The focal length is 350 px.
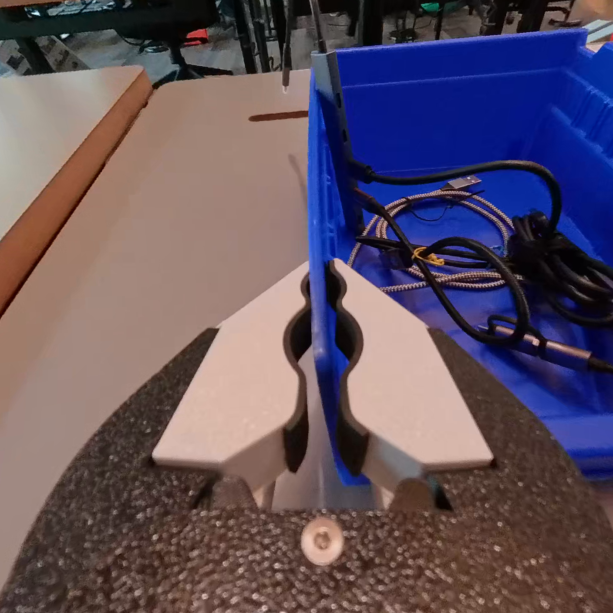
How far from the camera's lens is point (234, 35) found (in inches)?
126.16

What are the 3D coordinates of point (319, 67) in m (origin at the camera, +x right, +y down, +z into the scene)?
(0.009, -0.142, 0.205)

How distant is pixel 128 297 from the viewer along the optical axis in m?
0.267

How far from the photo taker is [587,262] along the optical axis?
7.21 inches

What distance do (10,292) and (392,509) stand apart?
1.102 ft

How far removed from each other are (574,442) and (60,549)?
0.151 m

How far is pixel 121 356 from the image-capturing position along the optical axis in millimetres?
234

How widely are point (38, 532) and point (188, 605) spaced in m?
0.029

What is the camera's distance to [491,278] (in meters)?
0.229

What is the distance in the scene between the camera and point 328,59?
19.9 centimetres

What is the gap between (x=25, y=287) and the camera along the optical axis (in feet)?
0.934

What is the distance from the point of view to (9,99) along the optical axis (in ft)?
1.623

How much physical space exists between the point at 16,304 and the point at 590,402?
0.379m

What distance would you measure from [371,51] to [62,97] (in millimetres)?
437

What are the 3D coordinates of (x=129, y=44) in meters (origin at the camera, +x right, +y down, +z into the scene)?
(-1.657, -2.481, 3.381)

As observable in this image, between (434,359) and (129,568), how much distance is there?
70mm

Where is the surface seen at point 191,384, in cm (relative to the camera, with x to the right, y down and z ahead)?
(-2.6, 1.8, 8.2)

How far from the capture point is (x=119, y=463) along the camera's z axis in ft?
0.217
